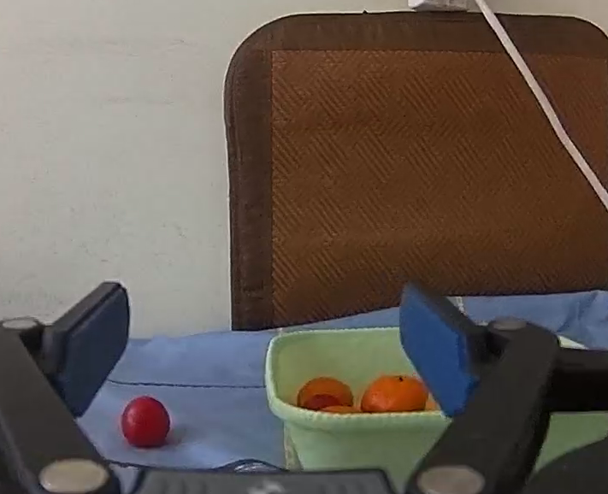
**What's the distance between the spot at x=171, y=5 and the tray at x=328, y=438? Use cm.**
44.3

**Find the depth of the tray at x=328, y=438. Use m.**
0.251

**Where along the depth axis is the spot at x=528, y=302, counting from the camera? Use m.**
0.555

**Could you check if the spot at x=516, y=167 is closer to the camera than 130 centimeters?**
Yes.

